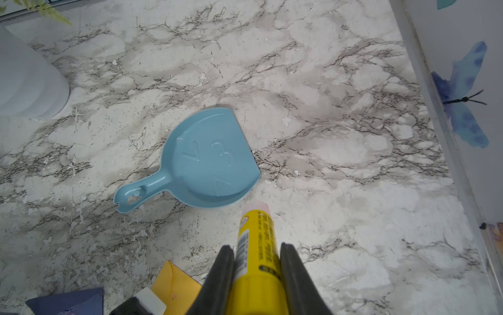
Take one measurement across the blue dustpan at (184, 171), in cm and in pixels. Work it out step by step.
True size ≈ 20.6 cm
Edge pixels: (115, 203), (246, 143)
Size in the image = sqrt((246 - 115)^2 + (203 - 143)^2) = 144 px
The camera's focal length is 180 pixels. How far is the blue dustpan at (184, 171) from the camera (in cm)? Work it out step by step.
Distance = focal length * true size / size in the image = 180 * 20.6 / 144 = 25.8 cm
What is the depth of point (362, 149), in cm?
26.7
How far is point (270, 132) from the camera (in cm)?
28.5
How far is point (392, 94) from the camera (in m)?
0.279
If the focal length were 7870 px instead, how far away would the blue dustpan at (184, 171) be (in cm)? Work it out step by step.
Distance = focal length * true size / size in the image = 7870 * 20.6 / 144 = 1125.8 cm
